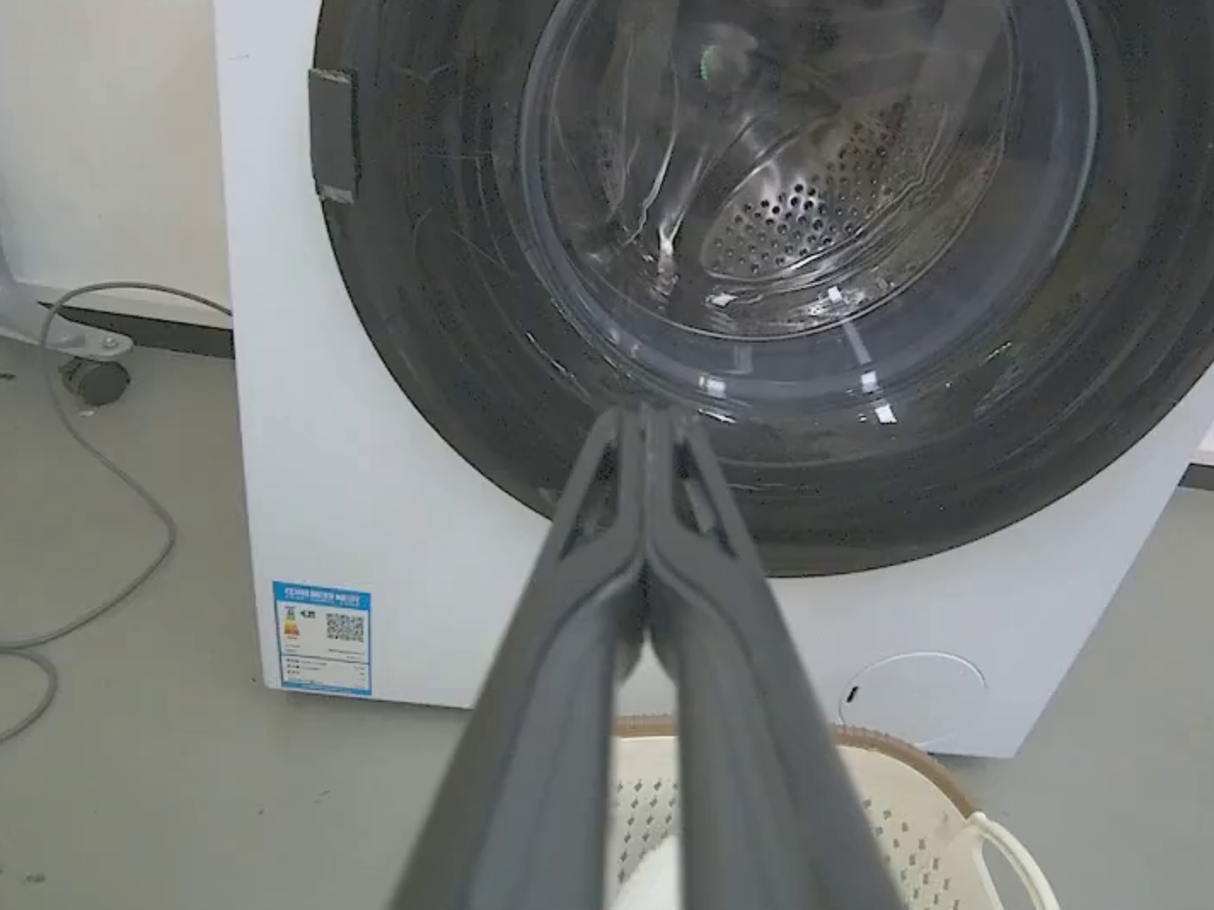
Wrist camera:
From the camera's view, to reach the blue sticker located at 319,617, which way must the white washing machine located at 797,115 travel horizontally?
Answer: left
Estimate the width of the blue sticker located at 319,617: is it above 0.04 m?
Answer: yes
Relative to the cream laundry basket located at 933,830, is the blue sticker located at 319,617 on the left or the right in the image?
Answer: left
